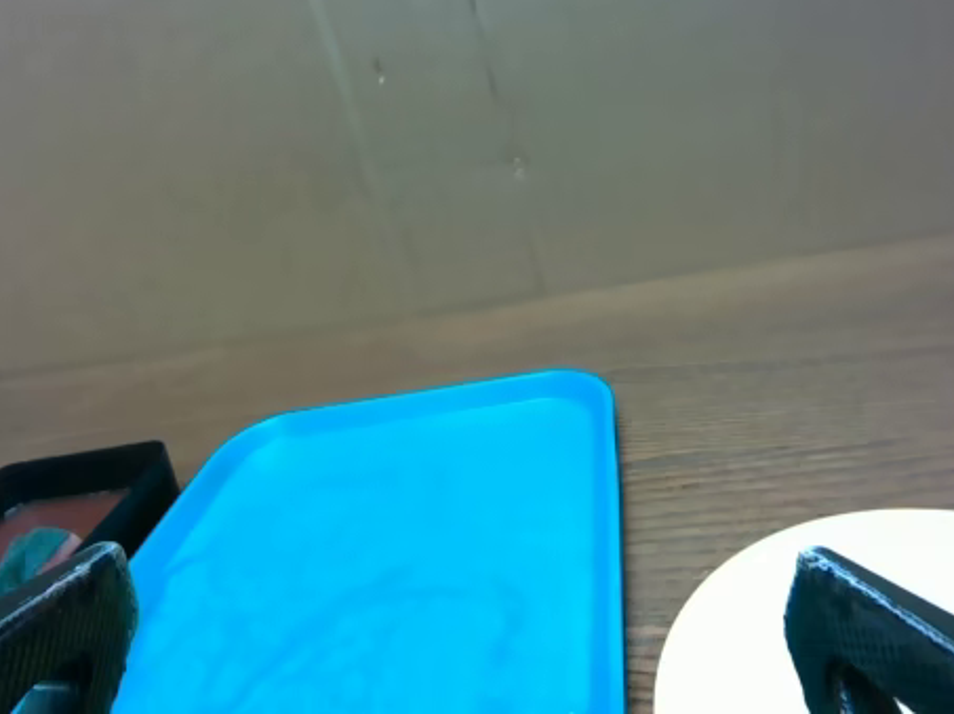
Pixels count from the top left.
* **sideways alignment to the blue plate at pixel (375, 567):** left: 4.7 cm
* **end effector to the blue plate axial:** 21.9 cm
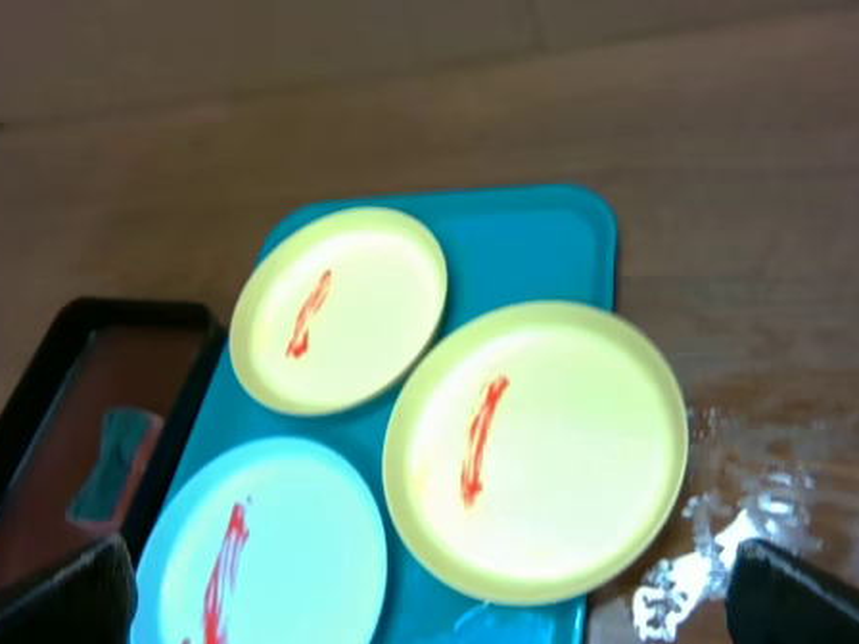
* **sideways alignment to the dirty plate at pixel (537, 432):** right: 6.9 cm
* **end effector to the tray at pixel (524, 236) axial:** 40.6 cm
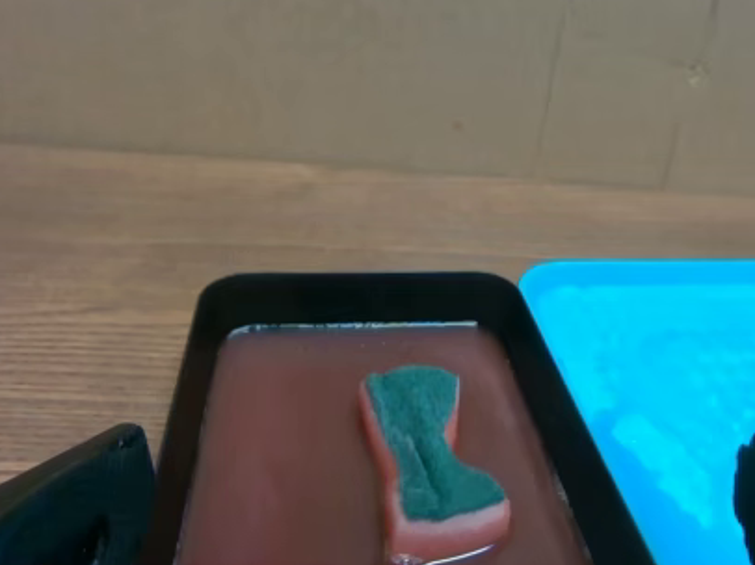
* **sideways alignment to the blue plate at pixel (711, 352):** right: 17.7 cm
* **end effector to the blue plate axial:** 26.2 cm
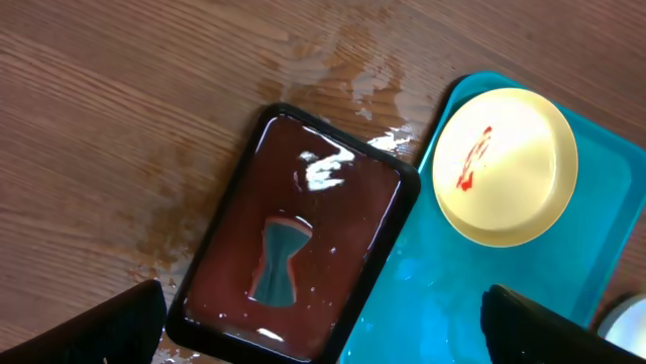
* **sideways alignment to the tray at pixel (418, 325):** right: 11.8 cm
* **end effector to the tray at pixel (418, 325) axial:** 21.9 cm
